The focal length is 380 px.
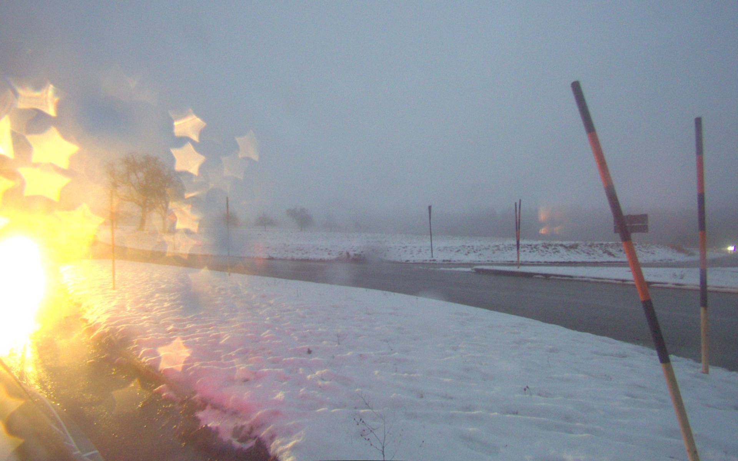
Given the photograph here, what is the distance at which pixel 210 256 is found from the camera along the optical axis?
940 inches

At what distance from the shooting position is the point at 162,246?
111 ft

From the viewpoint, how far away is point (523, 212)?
13.0m

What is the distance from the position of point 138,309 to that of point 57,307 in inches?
75.0

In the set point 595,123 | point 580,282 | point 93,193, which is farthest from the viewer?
point 93,193

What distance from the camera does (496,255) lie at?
23.0 m

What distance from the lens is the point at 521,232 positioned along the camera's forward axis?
1288cm

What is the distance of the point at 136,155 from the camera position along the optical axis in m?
48.1

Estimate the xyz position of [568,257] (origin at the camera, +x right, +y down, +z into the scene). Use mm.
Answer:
(13128, 1778, 24528)

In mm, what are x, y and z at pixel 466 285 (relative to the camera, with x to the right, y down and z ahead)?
(2727, 1437, 10096)

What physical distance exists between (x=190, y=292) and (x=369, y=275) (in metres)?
5.95

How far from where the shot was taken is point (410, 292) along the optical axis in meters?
9.13

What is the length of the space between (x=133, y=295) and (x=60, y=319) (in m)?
1.38

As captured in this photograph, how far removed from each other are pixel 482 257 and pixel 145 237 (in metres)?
34.8

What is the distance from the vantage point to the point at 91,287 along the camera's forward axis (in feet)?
30.5

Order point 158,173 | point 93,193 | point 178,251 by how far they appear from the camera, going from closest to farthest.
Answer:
point 178,251
point 158,173
point 93,193

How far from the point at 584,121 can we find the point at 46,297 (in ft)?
37.4

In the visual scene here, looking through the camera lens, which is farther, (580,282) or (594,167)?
(580,282)

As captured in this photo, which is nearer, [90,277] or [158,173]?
[90,277]

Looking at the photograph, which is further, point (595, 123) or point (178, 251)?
point (178, 251)

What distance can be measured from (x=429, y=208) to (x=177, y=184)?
3218 cm

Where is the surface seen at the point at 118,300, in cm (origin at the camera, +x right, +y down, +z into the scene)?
(-483, 137, 757)

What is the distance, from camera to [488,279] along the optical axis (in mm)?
11511
